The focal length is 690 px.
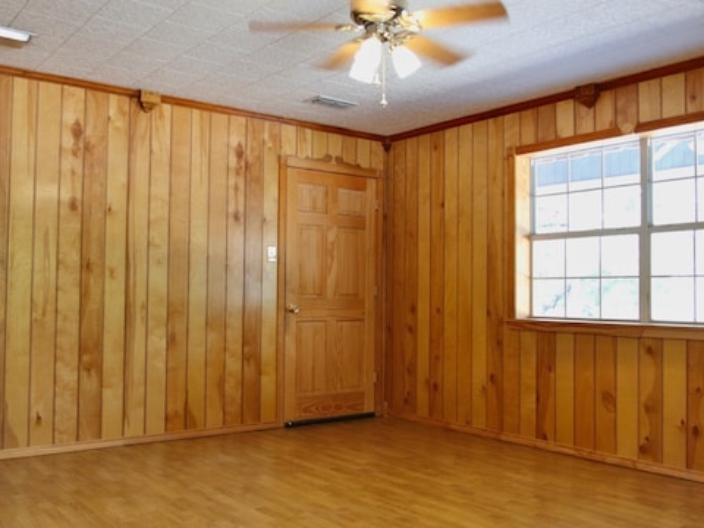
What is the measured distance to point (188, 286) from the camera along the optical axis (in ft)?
16.6

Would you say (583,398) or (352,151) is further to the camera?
(352,151)

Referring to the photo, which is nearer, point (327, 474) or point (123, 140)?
point (327, 474)

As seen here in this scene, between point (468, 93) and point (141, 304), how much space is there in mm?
2731

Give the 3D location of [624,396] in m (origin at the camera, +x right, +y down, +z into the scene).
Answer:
(1.73, 0.85, 4.39)

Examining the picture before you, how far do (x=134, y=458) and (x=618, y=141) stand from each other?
376cm

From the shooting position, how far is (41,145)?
4.50 metres

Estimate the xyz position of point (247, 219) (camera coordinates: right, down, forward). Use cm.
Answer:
(-82, -35, 536)

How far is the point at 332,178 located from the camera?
578 cm

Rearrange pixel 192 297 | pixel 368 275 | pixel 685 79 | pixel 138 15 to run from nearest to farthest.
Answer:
pixel 138 15 < pixel 685 79 < pixel 192 297 < pixel 368 275

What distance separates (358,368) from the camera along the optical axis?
5911mm

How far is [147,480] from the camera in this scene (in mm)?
3869

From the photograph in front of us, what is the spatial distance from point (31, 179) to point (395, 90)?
8.13 ft

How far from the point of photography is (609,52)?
13.0 ft

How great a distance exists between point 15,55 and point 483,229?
339cm

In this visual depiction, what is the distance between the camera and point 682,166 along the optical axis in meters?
4.26

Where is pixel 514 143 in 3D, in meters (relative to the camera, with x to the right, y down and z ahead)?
(1.20, -0.89, 5.09)

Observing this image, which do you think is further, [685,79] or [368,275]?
[368,275]

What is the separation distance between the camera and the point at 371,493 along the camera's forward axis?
144 inches

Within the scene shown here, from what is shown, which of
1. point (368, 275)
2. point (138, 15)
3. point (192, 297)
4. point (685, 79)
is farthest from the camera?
point (368, 275)

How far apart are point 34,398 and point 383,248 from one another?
9.97 feet

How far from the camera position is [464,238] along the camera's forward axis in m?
5.43

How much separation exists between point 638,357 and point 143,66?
3.60 m
